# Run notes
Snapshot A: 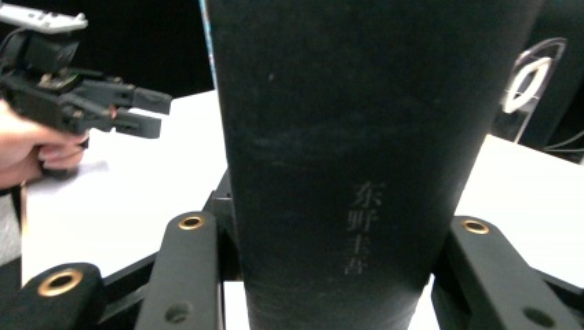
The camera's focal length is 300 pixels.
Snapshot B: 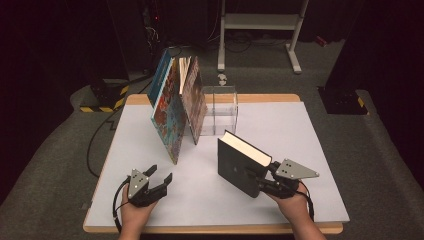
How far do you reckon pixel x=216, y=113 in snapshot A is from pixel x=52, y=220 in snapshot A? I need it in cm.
Between pixel x=216, y=113 in snapshot A and pixel x=52, y=220 in snapshot A, the distance is 27.6 cm.
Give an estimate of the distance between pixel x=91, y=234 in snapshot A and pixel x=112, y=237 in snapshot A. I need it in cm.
Measured point to point, pixel x=91, y=234 in snapshot A and pixel x=112, y=237 in snapshot A are 2.0 cm apart.
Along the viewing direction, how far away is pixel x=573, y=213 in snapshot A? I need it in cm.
Relative to the camera, pixel x=573, y=213 in snapshot A sits at a depth of 29.2 cm.
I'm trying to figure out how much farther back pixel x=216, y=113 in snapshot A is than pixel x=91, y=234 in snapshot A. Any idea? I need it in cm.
The offset in depth of pixel x=216, y=113 in snapshot A relative to pixel x=91, y=234 in snapshot A is 23.0 cm.
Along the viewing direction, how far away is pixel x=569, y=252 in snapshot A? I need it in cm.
The depth of pixel x=569, y=252 in snapshot A is 25.2 cm.
